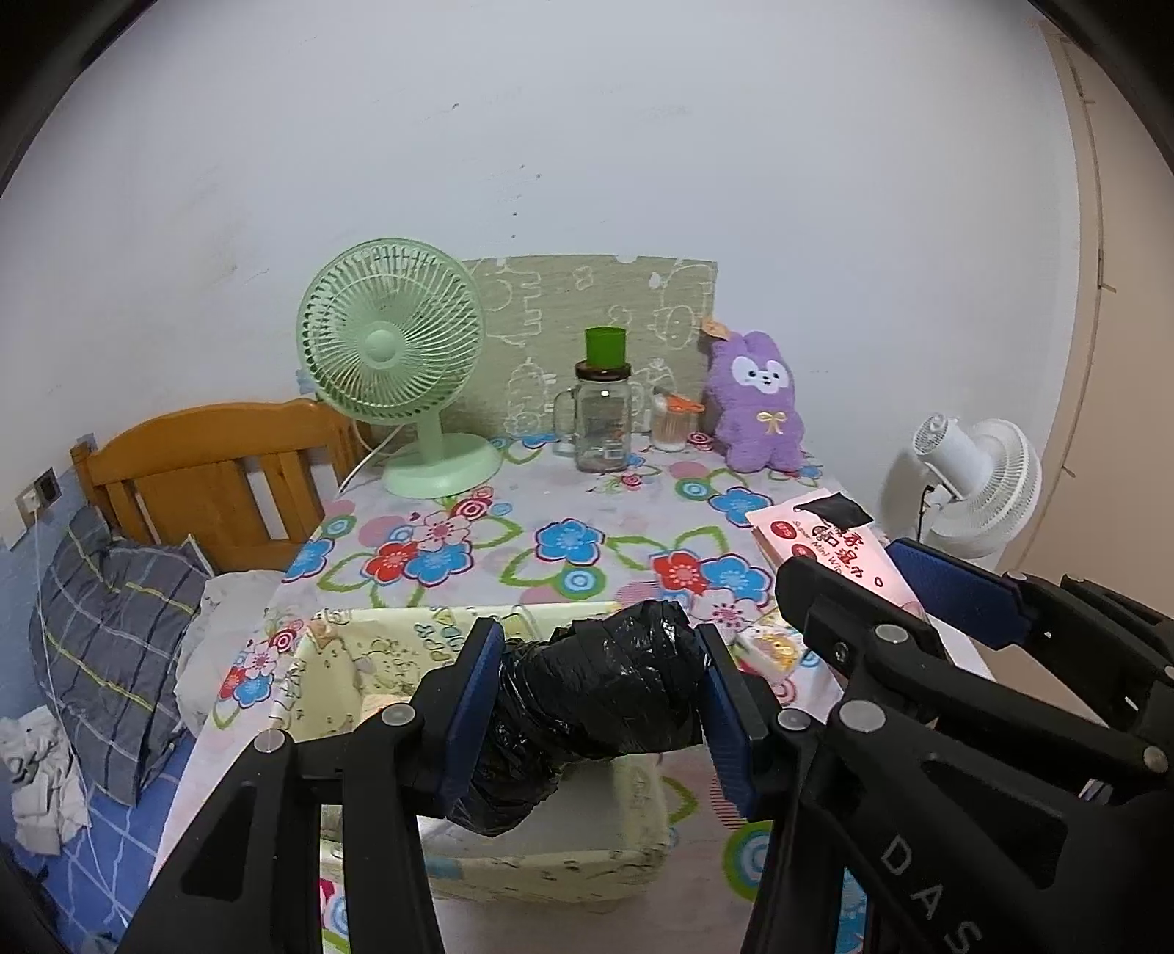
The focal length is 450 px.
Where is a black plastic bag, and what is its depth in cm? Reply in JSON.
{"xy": [609, 687], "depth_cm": 9.6}
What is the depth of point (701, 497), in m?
0.550
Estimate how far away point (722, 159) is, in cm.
49.6
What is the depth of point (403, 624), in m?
0.248
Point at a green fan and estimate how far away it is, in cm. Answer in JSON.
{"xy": [389, 323], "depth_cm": 39.2}
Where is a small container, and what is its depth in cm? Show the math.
Location: (674, 415)
Opposite edges: (652, 416), (694, 431)
Size in pixels = √((694 − 652)² + (431 − 416)²) = 45 px
True size ≈ 6.7 cm
Distance = focal length × true size ÷ size in pixels = 450 × 6.7 ÷ 45 = 67.0 cm
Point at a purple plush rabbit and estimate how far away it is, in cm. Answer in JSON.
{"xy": [760, 428], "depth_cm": 58.5}
